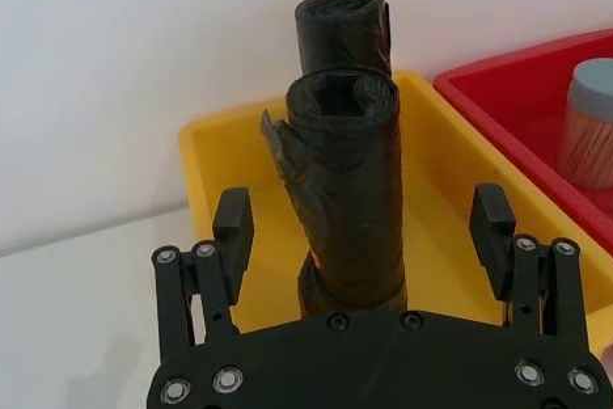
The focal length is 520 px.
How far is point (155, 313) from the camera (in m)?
0.321
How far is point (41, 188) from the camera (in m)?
0.335
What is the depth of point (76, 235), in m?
0.369
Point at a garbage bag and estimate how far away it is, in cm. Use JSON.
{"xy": [347, 180], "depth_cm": 17.9}
